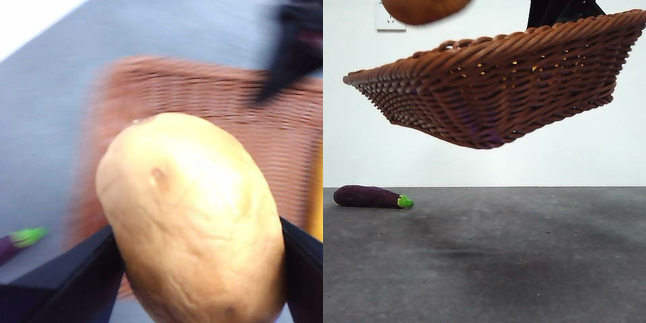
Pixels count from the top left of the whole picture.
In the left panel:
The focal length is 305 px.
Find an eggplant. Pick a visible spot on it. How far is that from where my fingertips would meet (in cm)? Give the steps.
Where the fingertips would meet: pixel (199, 223), depth ~ 13.3 cm
Eggplant: pixel (6, 245), depth ~ 41.6 cm
Forward = object depth - fingertip depth = 41.6 - 13.3 = 28.3 cm
Right of the fingertips ~ -26.2 cm
Down from the fingertips ~ 8.7 cm
Distance = sqrt(forward**2 + right**2 + down**2) = sqrt(28.3**2 + (-26.2)**2 + 8.7**2) = 39.5 cm
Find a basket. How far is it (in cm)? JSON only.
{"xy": [201, 94], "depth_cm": 32.9}
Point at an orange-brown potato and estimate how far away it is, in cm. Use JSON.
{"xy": [191, 202], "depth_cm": 8.4}
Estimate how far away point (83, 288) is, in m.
0.096
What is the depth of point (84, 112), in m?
0.557
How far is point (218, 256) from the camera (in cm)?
8.5
